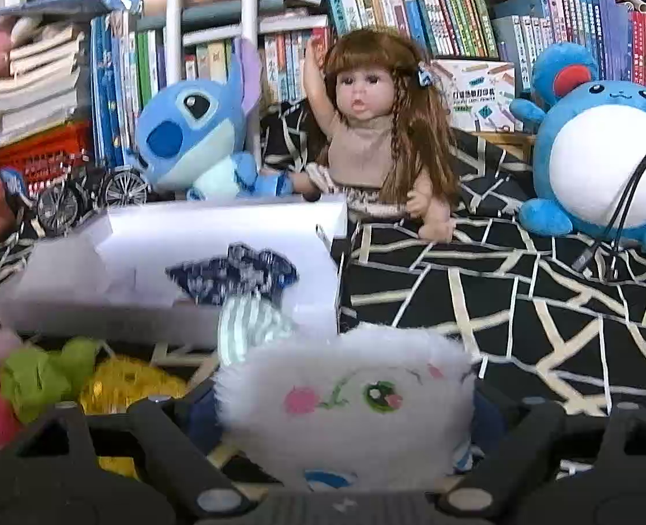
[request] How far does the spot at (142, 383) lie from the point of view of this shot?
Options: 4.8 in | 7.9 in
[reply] 7.9 in
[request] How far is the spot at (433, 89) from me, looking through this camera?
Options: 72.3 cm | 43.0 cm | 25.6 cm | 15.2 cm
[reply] 43.0 cm
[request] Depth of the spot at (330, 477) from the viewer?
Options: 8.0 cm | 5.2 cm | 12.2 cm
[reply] 12.2 cm
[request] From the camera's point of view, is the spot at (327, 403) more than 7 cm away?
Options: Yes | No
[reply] Yes
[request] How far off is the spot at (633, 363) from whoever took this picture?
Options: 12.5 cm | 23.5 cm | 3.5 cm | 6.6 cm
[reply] 23.5 cm
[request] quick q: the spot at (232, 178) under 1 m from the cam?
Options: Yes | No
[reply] Yes
